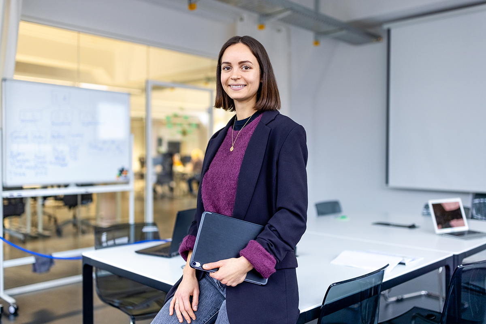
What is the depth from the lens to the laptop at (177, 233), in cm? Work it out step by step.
Edge pixels: (147, 254), (196, 209)
Actual span across the line of sight ≈ 36.8 cm
Apparent span = √((196 - 147)² + (254 - 209)²) = 67 px
Focal length ≈ 410 px
Depth = focal length × actual span / apparent span = 410 × 36.8 / 67 = 225.2 cm
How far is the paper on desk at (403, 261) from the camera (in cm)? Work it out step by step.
Edge pixels: (365, 251), (421, 259)
Actual span across the line of sight ≈ 30.2 cm
Apparent span = √((421 - 365)² + (259 - 251)²) = 57 px
Depth = focal length × actual span / apparent span = 410 × 30.2 / 57 = 217.2 cm
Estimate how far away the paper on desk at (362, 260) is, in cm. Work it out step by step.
Edge pixels: (335, 257), (396, 265)
Actual span across the line of sight ≈ 32.1 cm
Apparent span = √((396 - 335)² + (265 - 257)²) = 62 px
Depth = focal length × actual span / apparent span = 410 × 32.1 / 62 = 212.3 cm
